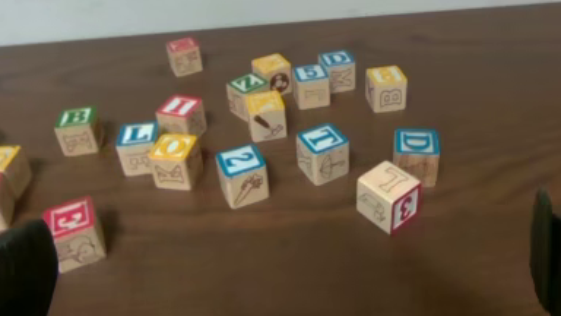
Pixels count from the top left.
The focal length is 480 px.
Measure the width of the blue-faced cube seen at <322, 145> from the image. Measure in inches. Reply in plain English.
The blue-faced cube seen at <322, 145> is roughly 1.5 in across.
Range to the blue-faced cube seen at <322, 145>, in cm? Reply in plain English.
The blue-faced cube seen at <322, 145> appears at a camera distance of 34.6 cm.
